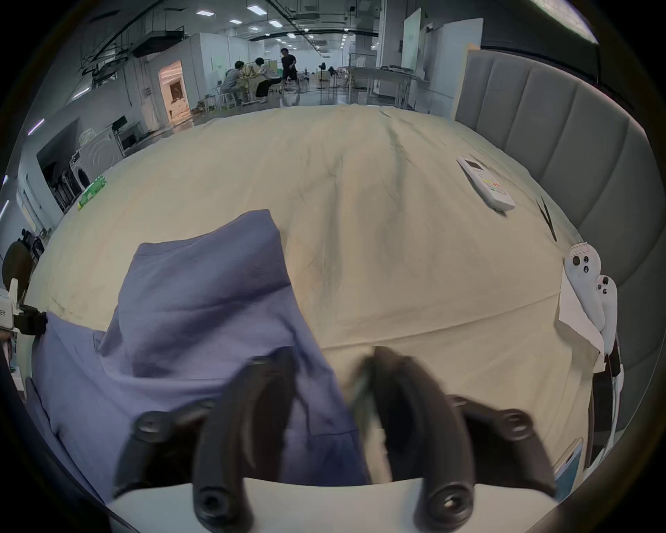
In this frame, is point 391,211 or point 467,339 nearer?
point 467,339

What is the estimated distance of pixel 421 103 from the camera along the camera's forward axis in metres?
2.37

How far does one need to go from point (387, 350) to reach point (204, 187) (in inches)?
10.59

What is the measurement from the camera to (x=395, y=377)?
71 millimetres

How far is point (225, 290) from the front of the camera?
113 mm

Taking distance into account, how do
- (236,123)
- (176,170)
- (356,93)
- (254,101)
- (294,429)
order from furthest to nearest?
(254,101) > (356,93) > (236,123) > (176,170) > (294,429)

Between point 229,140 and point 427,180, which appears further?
point 229,140

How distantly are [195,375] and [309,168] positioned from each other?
0.24 meters

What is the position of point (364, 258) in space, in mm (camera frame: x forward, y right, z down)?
(145, 23, -6)

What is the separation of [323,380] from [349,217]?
13.1 cm

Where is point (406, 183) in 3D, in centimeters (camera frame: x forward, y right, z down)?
(20.9, 8.7, -9.9)

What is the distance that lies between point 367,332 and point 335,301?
1.12 inches

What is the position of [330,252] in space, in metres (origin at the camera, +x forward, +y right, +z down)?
(0.147, -0.002, -0.011)

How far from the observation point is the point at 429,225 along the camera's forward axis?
0.553ft

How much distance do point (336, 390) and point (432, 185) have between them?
23.7 centimetres

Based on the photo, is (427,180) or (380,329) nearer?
(380,329)

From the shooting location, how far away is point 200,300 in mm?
105

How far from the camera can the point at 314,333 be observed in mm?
112

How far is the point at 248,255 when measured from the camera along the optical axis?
0.413 ft

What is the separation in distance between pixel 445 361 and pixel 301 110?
0.68m

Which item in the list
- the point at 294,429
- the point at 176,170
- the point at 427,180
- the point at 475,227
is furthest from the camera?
the point at 176,170

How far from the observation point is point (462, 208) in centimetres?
18.8

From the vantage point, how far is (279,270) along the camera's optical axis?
0.426 feet
